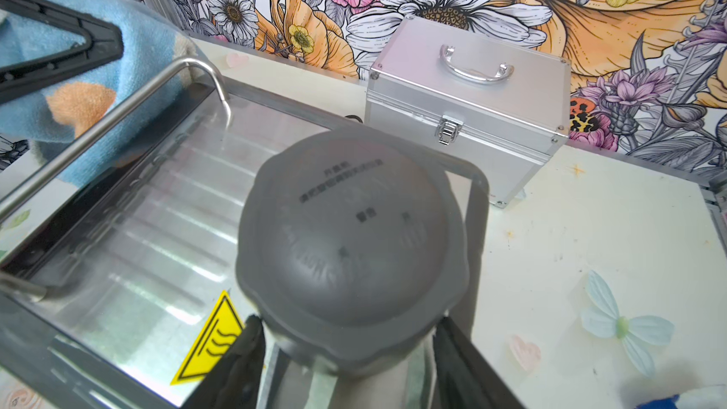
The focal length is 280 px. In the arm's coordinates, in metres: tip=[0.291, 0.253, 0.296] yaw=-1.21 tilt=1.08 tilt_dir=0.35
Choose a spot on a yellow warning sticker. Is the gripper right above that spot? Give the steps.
Yellow warning sticker: pixel (223, 325)
Spot straight below the gripper: (350, 339)
Error right in the image ≈ -0.053 m
Error up in the image ≈ 0.005 m
Image right, in the arm's axes = (cos(yaw), sin(yaw)) = (cos(-1.21), sin(-1.21)) = (0.353, -0.936)
Image up, in the arm's axes = (-sin(yaw), cos(yaw)) = (0.936, 0.353)
Move = error right * image right + error up * image up = -0.053 * (0.353, -0.936) + 0.005 * (0.936, 0.353) = (-0.014, 0.051) m
Target = tip + move = (0.291, 0.253) + (-0.014, 0.051) = (0.277, 0.304) m
Distance to move = sqrt((-0.014)^2 + 0.051^2) = 0.053 m
Lined up (within 0.02 m)? 0.053 >= 0.02, so no
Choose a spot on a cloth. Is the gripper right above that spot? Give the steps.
Cloth: pixel (53, 115)
Spot straight below the gripper: (350, 339)
Error right in the image ≈ -0.169 m
Error up in the image ≈ 0.100 m
Image right, in the arm's axes = (cos(yaw), sin(yaw)) = (cos(-1.21), sin(-1.21)) = (0.353, -0.936)
Image up, in the arm's axes = (-sin(yaw), cos(yaw)) = (0.936, 0.353)
Move = error right * image right + error up * image up = -0.169 * (0.353, -0.936) + 0.100 * (0.936, 0.353) = (0.034, 0.193) m
Target = tip + move = (0.291, 0.253) + (0.034, 0.193) = (0.325, 0.446) m
Distance to move = sqrt(0.034^2 + 0.193^2) = 0.196 m
Lined up (within 0.02 m)? 0.196 >= 0.02, so no
